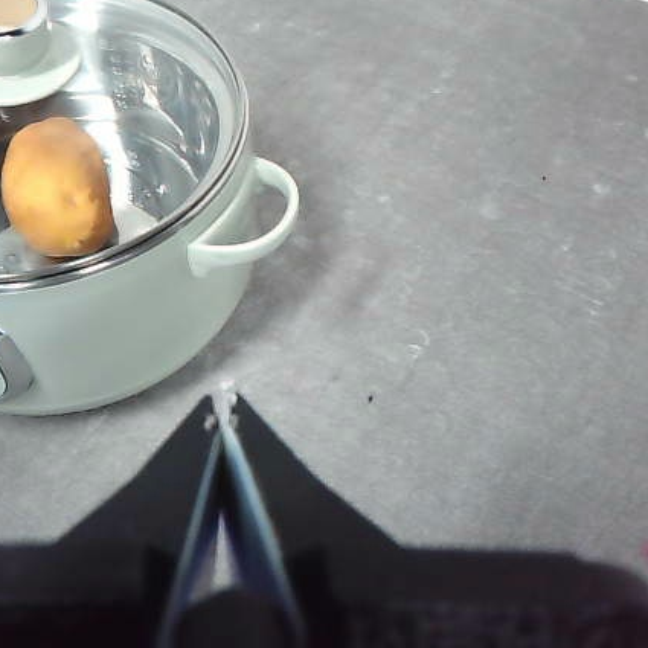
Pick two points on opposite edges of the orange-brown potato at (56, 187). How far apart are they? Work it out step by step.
Actual size ≈ 6.0 cm
Edge pixels: (1, 195), (107, 181)
Size in the image = √((107 - 1)² + (195 - 181)²) = 107 px
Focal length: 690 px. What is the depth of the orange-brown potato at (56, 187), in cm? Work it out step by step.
Distance from the camera = focal length · actual size / size in the image = 690 · 6.0 / 107 = 38.7 cm
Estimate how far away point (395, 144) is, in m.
0.548
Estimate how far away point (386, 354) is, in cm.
43.0
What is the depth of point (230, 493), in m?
0.108
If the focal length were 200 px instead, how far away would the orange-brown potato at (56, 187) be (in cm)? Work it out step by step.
Distance from the camera = focal length · actual size / size in the image = 200 · 6.0 / 107 = 11.2 cm
